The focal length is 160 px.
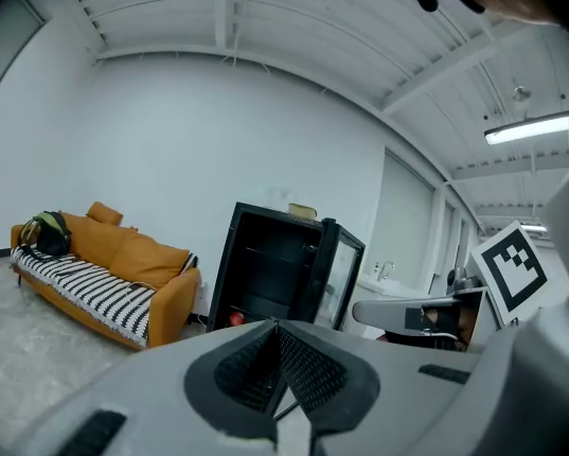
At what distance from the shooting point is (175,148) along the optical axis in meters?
1.117

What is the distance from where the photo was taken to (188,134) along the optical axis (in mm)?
1147

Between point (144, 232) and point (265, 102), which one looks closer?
point (144, 232)

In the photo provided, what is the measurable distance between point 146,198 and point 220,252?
2.559 ft

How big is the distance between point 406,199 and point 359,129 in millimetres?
1178

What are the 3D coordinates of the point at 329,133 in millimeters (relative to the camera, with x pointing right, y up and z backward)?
(461, 979, -1518)

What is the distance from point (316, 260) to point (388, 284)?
64.98 inches

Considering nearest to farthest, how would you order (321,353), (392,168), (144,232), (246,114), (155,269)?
(321,353) → (155,269) → (144,232) → (246,114) → (392,168)

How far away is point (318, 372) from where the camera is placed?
0.185 ft

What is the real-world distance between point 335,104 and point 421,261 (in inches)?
100.78

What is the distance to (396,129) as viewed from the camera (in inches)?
67.57

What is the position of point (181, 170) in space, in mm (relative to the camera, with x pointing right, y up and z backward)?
(-828, 489, -1135)

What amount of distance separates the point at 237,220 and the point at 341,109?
1.861 meters

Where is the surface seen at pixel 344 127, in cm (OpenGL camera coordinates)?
(66.6, 110.6, -158.1)

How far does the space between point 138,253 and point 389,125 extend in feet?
9.519

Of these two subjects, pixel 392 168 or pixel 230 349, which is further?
pixel 392 168

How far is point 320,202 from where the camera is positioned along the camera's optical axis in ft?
4.803

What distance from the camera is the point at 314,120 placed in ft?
4.844

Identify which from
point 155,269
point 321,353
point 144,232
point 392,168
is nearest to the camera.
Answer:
point 321,353

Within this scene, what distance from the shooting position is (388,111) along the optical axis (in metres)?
1.495

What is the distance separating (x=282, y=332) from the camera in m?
0.088

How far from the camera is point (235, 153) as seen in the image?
1.258 meters
